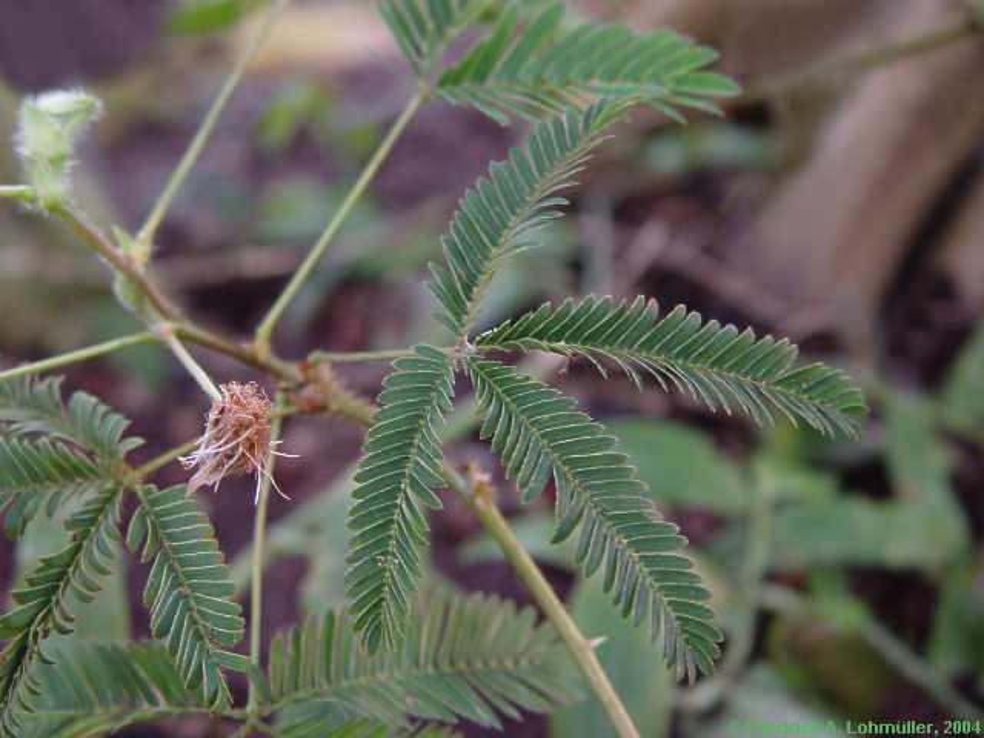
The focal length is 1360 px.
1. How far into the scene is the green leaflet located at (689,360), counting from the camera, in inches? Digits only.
6.2
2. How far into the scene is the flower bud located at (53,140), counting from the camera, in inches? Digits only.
6.6
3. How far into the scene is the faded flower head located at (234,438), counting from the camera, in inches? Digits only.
6.2
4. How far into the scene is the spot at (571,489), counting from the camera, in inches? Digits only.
6.1
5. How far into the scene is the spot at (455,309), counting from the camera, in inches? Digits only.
6.4
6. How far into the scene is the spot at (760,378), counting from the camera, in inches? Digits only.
6.2
